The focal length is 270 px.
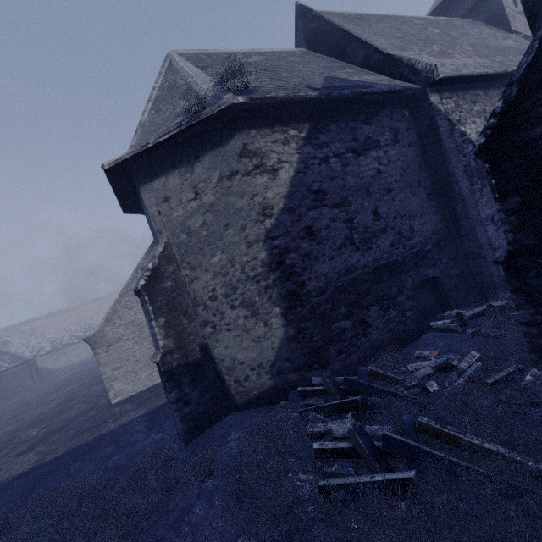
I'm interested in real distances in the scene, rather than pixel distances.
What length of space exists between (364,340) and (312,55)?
11191mm

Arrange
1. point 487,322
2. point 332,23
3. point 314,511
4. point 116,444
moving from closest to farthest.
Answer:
point 314,511 → point 487,322 → point 116,444 → point 332,23

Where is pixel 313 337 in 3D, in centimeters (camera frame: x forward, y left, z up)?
(652, -103, -160)

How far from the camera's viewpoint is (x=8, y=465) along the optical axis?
9.55m

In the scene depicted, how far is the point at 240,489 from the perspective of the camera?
169 inches

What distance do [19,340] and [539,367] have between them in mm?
58146

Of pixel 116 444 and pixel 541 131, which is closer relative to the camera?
pixel 541 131

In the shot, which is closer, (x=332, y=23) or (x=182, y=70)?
(x=182, y=70)

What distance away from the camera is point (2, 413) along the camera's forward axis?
20.1 m

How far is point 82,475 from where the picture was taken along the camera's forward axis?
7004 millimetres

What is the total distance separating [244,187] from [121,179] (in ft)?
13.0

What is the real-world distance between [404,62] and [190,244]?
861 centimetres

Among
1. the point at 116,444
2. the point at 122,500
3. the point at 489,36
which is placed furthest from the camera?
the point at 489,36

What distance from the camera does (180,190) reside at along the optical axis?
7.11 meters

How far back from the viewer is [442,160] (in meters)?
8.40

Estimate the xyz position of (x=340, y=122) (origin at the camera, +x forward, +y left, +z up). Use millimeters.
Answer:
(7609, -1938, 4173)

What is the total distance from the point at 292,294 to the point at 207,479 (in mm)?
4068

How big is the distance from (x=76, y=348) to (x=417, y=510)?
167ft

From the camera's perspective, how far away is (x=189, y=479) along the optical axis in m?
5.14

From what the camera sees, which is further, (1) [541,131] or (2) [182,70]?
(2) [182,70]

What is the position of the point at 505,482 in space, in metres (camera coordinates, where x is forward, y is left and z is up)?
(2.88, -2.48, -2.24)

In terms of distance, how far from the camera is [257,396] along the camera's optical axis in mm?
7160

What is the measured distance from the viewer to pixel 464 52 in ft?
36.8
